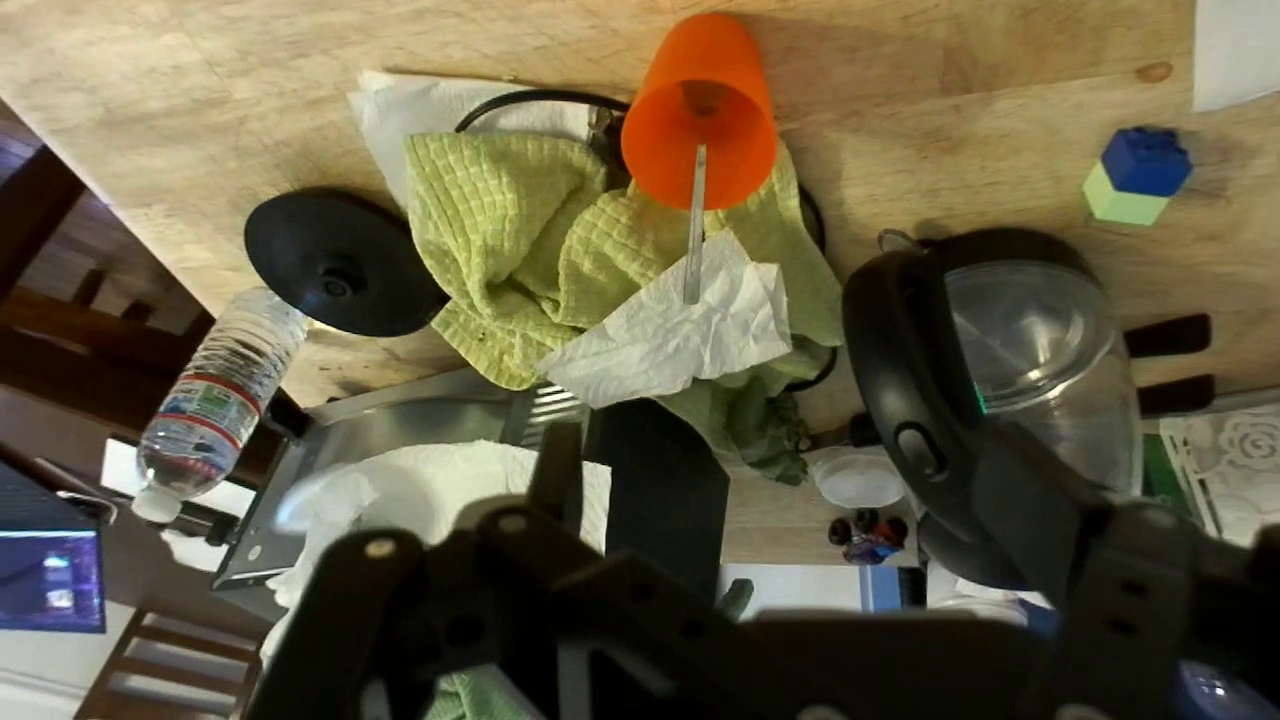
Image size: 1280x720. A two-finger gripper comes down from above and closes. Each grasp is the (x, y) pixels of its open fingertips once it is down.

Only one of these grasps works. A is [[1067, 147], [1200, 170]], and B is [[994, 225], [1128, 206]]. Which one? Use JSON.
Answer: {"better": "A", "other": "finger_hits_object"}

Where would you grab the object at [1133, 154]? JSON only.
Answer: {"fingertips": [[1057, 175], [1204, 154]]}

